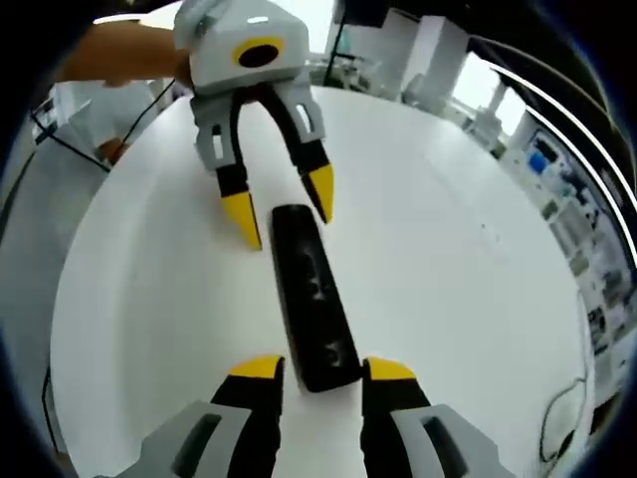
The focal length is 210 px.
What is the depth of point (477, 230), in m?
0.257
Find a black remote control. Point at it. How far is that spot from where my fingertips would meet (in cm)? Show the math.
Where the fingertips would meet: at (337, 340), depth: about 12.8 cm
Black remote control: at (323, 351), depth: about 12.1 cm
Forward = object depth - fingertip depth = 12.1 - 12.8 = -0.7 cm
Right of the fingertips: about -0.9 cm
Down from the fingertips: about 0.4 cm
Distance = sqrt(forward^2 + right^2 + down^2) = sqrt((-0.7)^2 + (-0.9)^2 + 0.4^2) = 1.2 cm
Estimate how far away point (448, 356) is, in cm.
14.9
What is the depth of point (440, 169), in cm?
34.0
